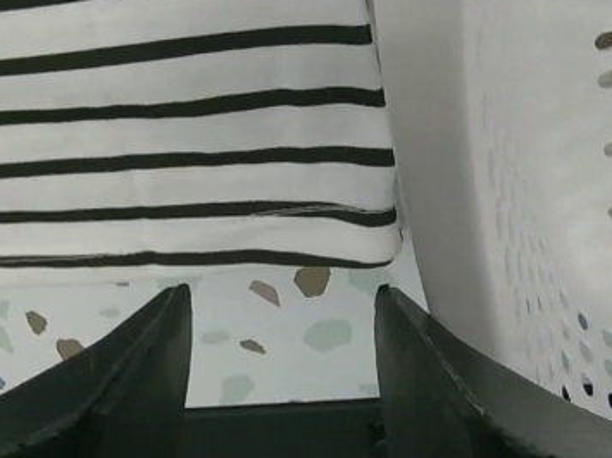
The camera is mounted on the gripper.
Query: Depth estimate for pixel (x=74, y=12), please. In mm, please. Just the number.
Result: 192
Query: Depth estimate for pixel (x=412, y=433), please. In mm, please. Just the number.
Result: 108
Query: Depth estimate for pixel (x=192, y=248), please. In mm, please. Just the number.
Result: 237
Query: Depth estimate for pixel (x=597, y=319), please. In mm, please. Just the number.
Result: 225
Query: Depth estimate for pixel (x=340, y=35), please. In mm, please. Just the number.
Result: 187
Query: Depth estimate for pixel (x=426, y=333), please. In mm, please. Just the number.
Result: 112
